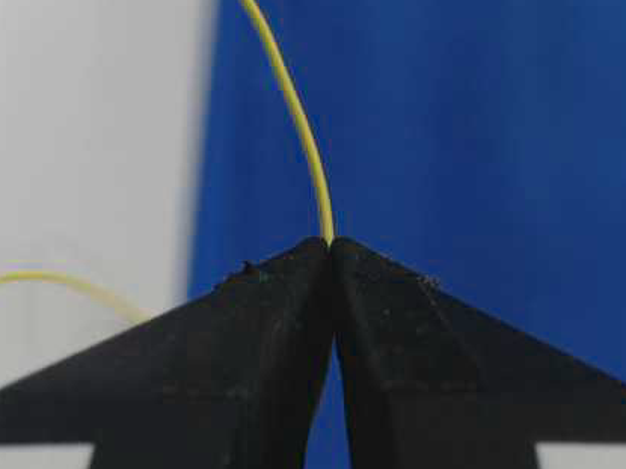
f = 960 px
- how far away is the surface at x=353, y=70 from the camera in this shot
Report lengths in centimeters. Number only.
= 33.8
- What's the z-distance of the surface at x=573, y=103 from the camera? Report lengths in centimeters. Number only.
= 34.6
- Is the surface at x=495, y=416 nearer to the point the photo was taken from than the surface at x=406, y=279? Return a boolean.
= true
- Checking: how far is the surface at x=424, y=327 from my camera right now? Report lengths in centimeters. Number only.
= 9.9
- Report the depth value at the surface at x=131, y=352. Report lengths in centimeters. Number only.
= 8.9
